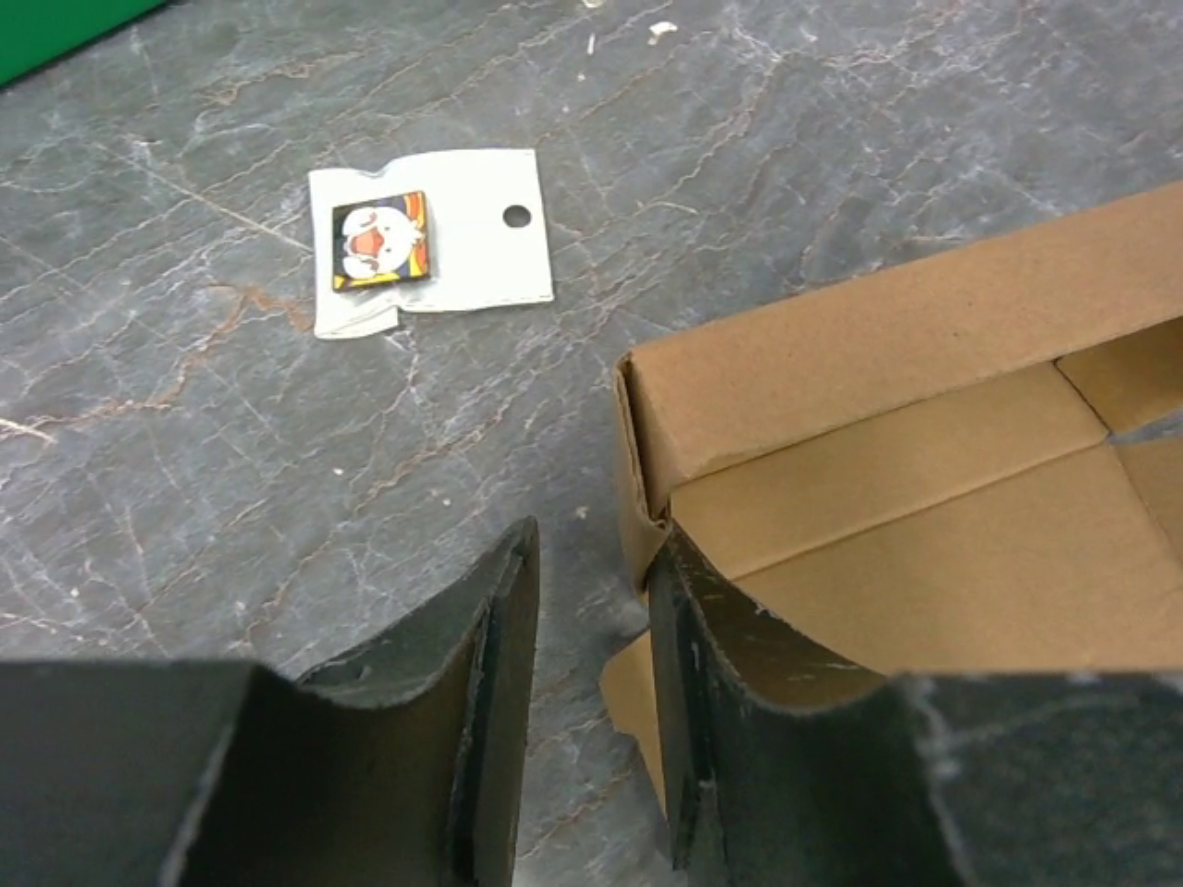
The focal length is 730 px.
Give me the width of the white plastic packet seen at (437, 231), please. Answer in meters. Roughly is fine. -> 0.06 meters
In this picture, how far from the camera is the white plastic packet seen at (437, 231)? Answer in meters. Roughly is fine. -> 0.20 meters
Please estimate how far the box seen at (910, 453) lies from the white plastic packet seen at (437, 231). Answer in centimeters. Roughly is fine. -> 14 centimeters
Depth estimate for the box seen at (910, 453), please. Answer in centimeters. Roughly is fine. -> 18 centimeters
